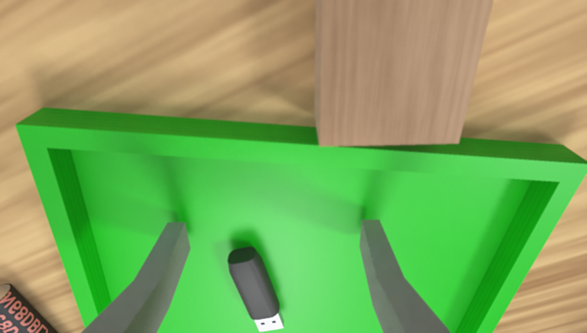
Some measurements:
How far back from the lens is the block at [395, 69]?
That's 3.6 in.
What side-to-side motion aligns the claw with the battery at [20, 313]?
Approximately 4.6 in to the left.
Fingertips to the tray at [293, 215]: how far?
Approximately 0.4 in.
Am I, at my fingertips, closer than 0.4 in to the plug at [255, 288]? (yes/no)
No
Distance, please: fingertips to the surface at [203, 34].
3.0 in from the fingertips.
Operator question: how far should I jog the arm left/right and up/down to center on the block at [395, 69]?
1.3 in to the right and 2.7 in up in the gripper frame.
